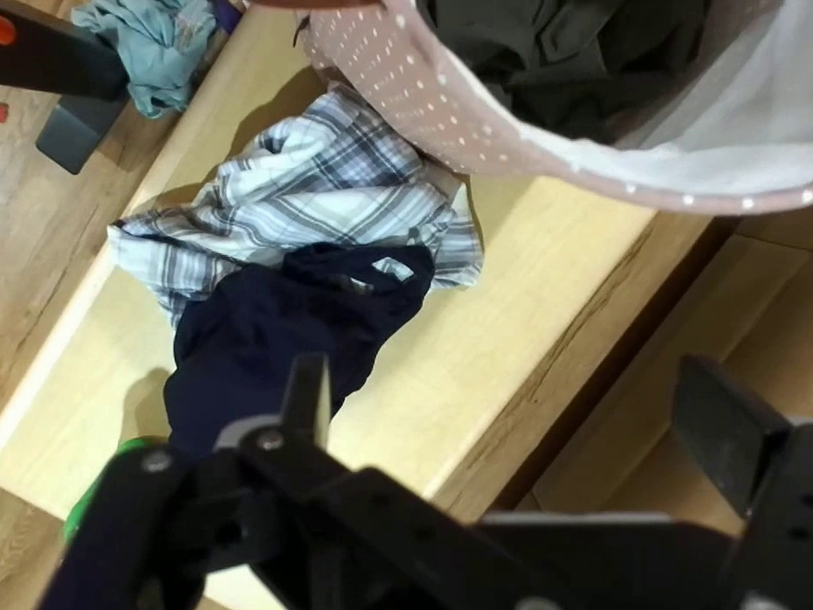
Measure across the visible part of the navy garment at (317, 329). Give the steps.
Real size ≈ 27.9 cm
Opposite edges: (167, 380), (425, 294)
Apparent size = √((425 - 167)² + (380 - 294)²) = 272 px
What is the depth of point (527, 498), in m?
1.213
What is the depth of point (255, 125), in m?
0.692
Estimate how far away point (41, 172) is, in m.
1.132
